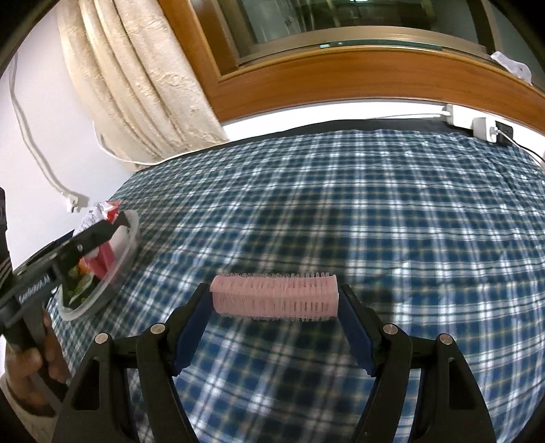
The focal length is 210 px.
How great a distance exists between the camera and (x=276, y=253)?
190 millimetres

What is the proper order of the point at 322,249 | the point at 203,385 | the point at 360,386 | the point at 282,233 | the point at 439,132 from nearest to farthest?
the point at 360,386, the point at 203,385, the point at 322,249, the point at 282,233, the point at 439,132

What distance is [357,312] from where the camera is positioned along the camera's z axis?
82 millimetres

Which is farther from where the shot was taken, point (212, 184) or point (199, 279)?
point (212, 184)

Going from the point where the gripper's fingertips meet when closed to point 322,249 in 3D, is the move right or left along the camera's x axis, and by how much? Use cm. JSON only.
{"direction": "right", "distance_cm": 4.1}

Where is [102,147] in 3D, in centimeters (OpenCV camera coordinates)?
(-59.0, -29.0, 50.0)

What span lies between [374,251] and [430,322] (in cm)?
7.6

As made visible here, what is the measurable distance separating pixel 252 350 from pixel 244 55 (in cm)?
59.1

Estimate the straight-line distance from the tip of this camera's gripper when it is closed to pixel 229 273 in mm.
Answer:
73

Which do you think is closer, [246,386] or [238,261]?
[246,386]

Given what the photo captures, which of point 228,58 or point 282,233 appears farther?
point 228,58

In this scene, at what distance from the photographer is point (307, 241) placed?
0.189m

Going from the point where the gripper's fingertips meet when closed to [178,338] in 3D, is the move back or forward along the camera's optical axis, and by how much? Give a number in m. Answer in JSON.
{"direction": "back", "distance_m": 0.061}

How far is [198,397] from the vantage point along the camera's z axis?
111 millimetres

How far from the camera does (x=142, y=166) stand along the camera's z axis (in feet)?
1.998

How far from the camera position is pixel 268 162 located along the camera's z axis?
0.328 meters

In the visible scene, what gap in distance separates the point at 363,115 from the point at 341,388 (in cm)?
43.6

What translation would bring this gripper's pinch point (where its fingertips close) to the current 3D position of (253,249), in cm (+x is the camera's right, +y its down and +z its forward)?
(-2.0, -1.9, 7.3)

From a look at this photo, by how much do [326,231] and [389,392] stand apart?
6.27 inches

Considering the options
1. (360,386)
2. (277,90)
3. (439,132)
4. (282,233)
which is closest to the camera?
(360,386)

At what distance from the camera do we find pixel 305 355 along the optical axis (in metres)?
0.120

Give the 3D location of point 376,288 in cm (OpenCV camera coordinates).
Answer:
(7.6, 4.2, 13.7)

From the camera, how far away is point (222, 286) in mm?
112

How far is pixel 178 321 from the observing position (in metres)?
0.077

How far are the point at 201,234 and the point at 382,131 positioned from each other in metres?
0.346

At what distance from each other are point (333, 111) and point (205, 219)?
326 millimetres

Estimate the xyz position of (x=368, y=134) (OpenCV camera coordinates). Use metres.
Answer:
(0.169, -0.173, 0.318)
